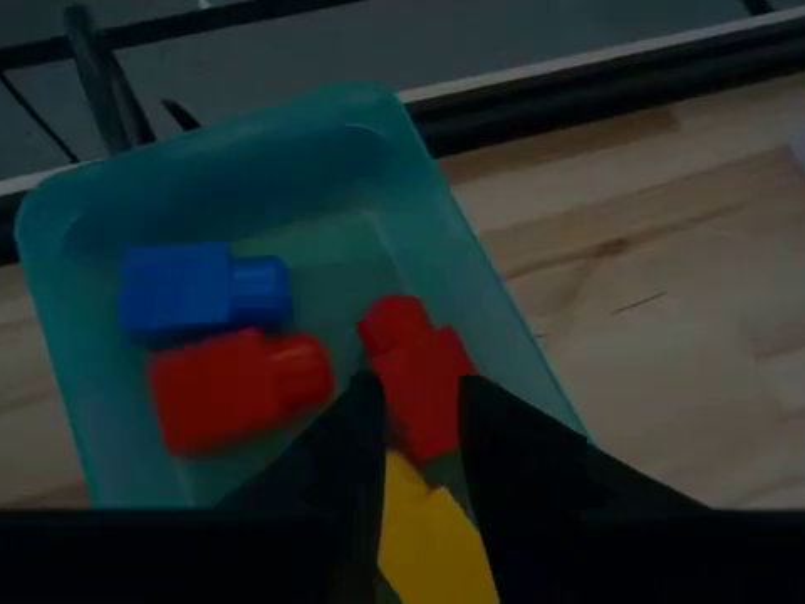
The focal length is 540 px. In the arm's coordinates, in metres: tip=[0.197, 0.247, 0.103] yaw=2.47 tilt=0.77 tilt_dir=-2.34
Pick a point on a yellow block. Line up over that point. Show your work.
Yellow block: pixel (423, 536)
Going straight down, the gripper lands at: (379, 468)
Error right in the picture ≈ 0.011 m
Error up in the picture ≈ -0.025 m
Picture right, in the arm's axes = (cos(yaw), sin(yaw)) = (cos(2.47), sin(2.47)) = (-0.783, 0.622)
Picture up, in the arm's axes = (-sin(yaw), cos(yaw)) = (-0.622, -0.783)
Move = error right · picture right + error up · picture up = 0.011 · (-0.783, 0.622) + (-0.025) · (-0.622, -0.783) = (0.007, 0.026) m
Goal = tip + move = (0.197, 0.247) + (0.007, 0.026) = (0.204, 0.273) m
Distance to move = √(0.007² + 0.026²) = 0.027 m
Lined up already (within 0.02 m)? 0.027 ≥ 0.02, so no
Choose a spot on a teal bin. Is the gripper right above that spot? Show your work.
Teal bin: pixel (62, 227)
Going straight down, the gripper lands at: (379, 468)
Error right in the picture ≈ -0.106 m
Error up in the picture ≈ 0.066 m
Picture right, in the arm's axes = (cos(yaw), sin(yaw)) = (cos(2.47), sin(2.47)) = (-0.783, 0.622)
Picture up, in the arm's axes = (-sin(yaw), cos(yaw)) = (-0.622, -0.783)
Move = error right · picture right + error up · picture up = -0.106 · (-0.783, 0.622) + 0.066 · (-0.622, -0.783) = (0.042, -0.118) m
Goal = tip + move = (0.197, 0.247) + (0.042, -0.118) = (0.239, 0.129) m
Distance to move = √(0.042² + (-0.118)²) = 0.125 m
Lined up (within 0.02 m)? 0.125 ≥ 0.02, so no
